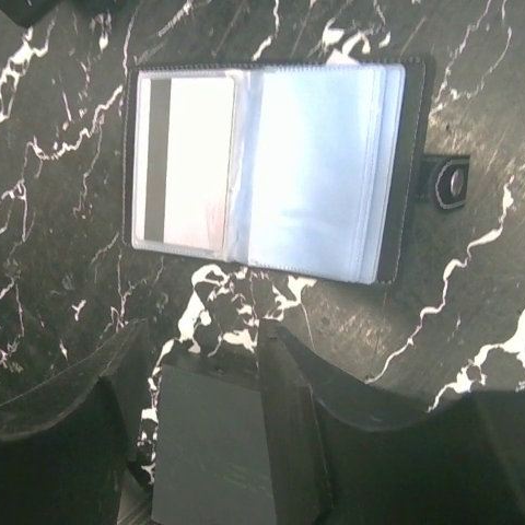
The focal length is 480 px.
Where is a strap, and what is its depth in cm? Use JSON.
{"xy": [444, 168], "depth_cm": 20.4}
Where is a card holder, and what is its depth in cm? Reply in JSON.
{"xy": [273, 148], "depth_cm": 22.7}
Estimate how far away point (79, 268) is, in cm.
30.6
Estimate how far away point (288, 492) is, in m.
0.091
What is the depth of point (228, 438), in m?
0.246
